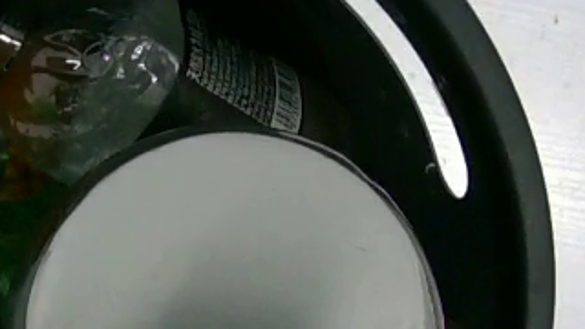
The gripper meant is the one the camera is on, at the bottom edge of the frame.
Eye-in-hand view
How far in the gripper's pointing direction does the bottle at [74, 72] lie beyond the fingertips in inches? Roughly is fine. 2 in
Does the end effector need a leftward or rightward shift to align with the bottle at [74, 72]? left
